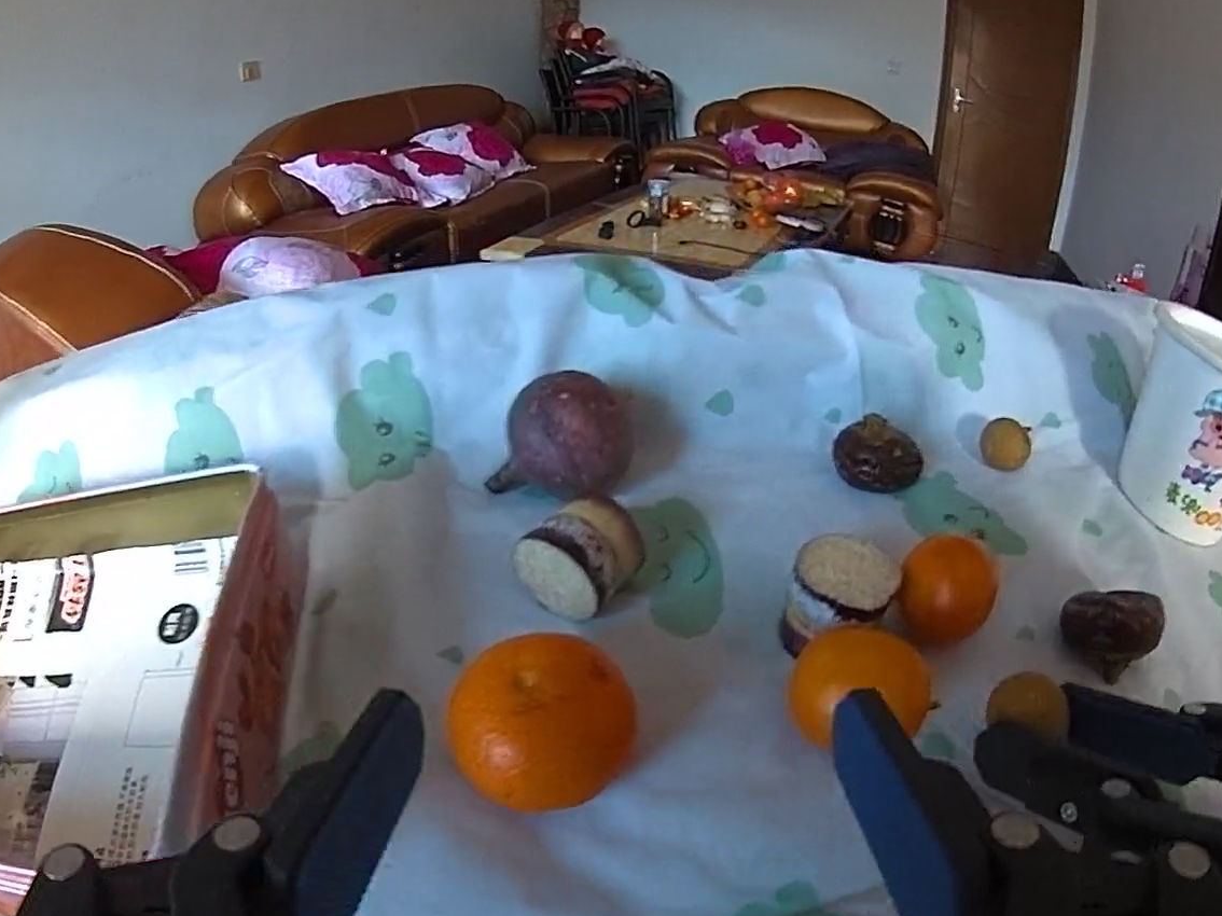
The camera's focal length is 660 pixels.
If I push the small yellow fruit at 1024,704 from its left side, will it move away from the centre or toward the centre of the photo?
away from the centre
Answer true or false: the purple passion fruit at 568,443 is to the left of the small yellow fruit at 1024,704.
true
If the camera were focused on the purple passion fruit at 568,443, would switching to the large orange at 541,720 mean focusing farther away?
no
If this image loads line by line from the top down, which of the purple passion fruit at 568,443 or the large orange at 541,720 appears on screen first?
the purple passion fruit
